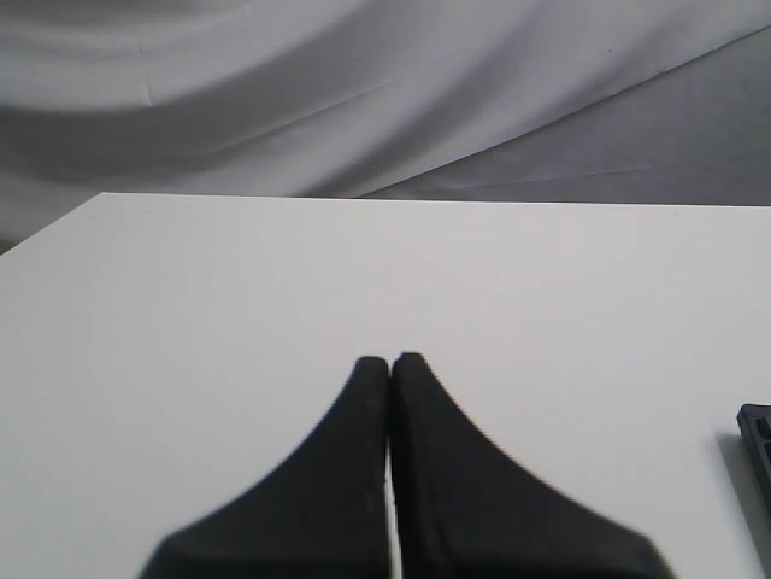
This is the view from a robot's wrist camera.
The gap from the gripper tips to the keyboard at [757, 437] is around 0.278m.
